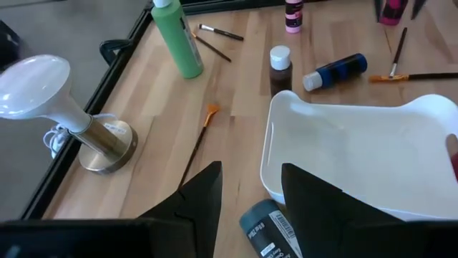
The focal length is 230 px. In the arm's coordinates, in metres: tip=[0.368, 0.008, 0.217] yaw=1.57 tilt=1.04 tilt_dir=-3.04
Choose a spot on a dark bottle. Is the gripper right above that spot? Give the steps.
Dark bottle: at (268, 228)
Going straight down, the gripper lands at: (268, 248)
Gap right in the image ≈ 0.002 m
Gap up in the image ≈ 0.019 m
Image right, in the arm's axes = (cos(yaw), sin(yaw)) = (cos(1.57), sin(1.57)) = (0.001, 1.000)
Image up, in the arm's axes = (-sin(yaw), cos(yaw)) = (-1.000, 0.001)
Move = gap right · image right + gap up · image up = 0.002 · (0.001, 1.000) + 0.019 · (-1.000, 0.001) = (-0.019, 0.002) m
Goal = tip + move = (0.368, 0.008) + (-0.019, 0.002) = (0.349, 0.010) m
Length of the move = √((-0.019)² + 0.002²) = 0.019 m
Lined up (within 0.02 m)? 0.019 < 0.02, so yes
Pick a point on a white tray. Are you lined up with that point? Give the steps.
White tray: at (343, 143)
Going straight down, the gripper lands at: (268, 248)
Gap right in the image ≈ 0.115 m
Gap up in the image ≈ 0.134 m
Image right, in the arm's axes = (cos(yaw), sin(yaw)) = (cos(1.57), sin(1.57)) = (0.001, 1.000)
Image up, in the arm's axes = (-sin(yaw), cos(yaw)) = (-1.000, 0.001)
Move = gap right · image right + gap up · image up = 0.115 · (0.001, 1.000) + 0.134 · (-1.000, 0.001) = (-0.134, 0.115) m
Goal = tip + move = (0.368, 0.008) + (-0.134, 0.115) = (0.234, 0.123) m
Length of the move = √((-0.134)² + 0.115²) = 0.177 m
Lined up (within 0.02 m)? 0.177 ≥ 0.02, so no
